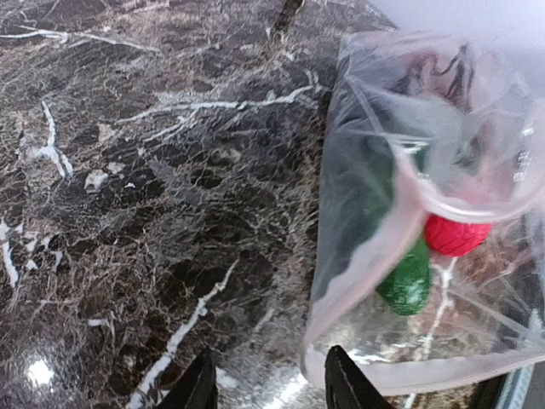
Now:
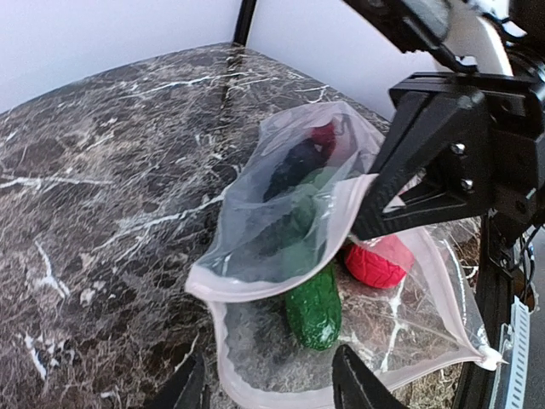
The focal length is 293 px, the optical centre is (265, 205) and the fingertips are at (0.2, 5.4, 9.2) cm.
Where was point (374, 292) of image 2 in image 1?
[432, 257]
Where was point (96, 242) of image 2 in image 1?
[124, 113]
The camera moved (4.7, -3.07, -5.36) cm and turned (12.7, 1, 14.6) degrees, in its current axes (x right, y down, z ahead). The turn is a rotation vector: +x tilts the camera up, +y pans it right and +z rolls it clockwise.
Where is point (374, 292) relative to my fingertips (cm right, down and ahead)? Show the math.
Same point in image 1: (432, 257)
Lens distortion: too large to triangulate
Depth ≈ 27.5 cm
Right of the camera ≈ 11.1 cm
Down from the camera ≈ 8.8 cm
Offset = (right, down, depth) - fingertips = (11.1, 8.8, 27.5) - (0.2, 5.4, 9.2) = (10.9, 3.4, 18.3) cm
Between the fingers? no
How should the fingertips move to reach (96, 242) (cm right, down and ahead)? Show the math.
Same point in image 1: (124, 113)
Lens distortion: too large to triangulate
Depth ≈ 23.8 cm
Right of the camera ≈ -15.6 cm
Down from the camera ≈ 3.4 cm
Offset = (right, down, depth) - fingertips = (-15.6, 3.4, 23.8) - (0.2, 5.4, 9.2) = (-15.8, -2.0, 14.6) cm
Between the fingers? no
